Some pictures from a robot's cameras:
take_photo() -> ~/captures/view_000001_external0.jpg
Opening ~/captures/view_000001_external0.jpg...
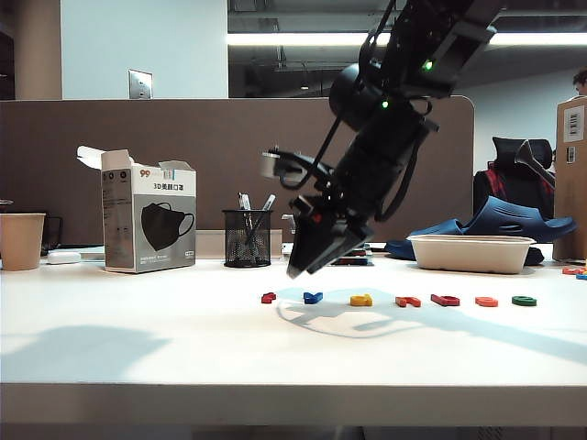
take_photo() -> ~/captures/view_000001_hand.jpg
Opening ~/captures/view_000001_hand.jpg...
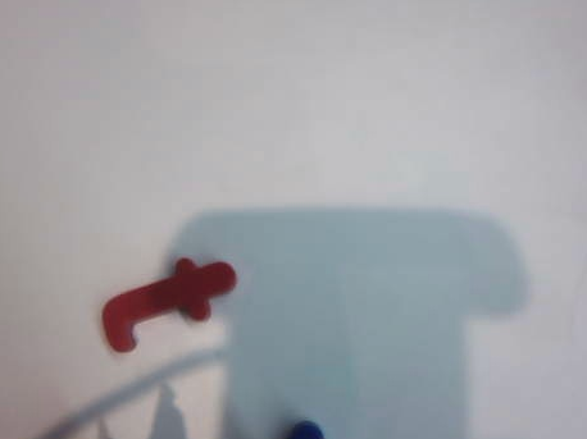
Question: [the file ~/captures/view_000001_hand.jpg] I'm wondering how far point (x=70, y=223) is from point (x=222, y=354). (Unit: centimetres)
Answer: 4.9

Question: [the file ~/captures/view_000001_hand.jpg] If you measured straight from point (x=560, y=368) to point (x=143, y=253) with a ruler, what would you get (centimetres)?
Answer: 10.0

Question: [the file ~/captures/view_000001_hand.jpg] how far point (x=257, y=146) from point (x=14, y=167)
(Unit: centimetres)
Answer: 6.1

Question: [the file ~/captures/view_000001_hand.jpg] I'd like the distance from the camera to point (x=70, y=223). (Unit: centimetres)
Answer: 14.1

